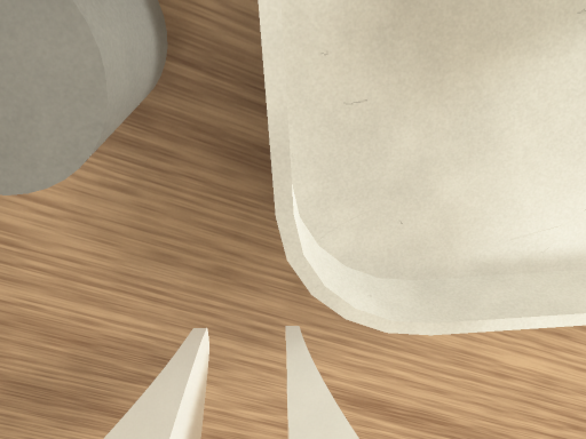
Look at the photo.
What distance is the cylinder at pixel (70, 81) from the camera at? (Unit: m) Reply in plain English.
The distance from the camera to the cylinder at pixel (70, 81) is 0.070 m.
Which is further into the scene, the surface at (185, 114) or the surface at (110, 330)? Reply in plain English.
From the camera's viewpoint, the farther of the surface at (185, 114) and the surface at (110, 330) is the surface at (110, 330).
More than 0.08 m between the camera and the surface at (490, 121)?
Yes
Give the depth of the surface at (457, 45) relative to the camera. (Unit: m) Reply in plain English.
From where the picture was taken, the surface at (457, 45) is about 0.110 m away.
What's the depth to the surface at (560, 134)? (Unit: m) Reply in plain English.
The surface at (560, 134) appears at a camera distance of 0.121 m.
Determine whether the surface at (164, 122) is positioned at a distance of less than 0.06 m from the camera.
No
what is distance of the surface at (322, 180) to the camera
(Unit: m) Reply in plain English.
Looking through the camera, the surface at (322, 180) is about 0.125 m away.
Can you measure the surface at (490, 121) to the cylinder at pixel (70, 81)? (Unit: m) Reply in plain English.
The surface at (490, 121) and the cylinder at pixel (70, 81) are 0.096 m apart.
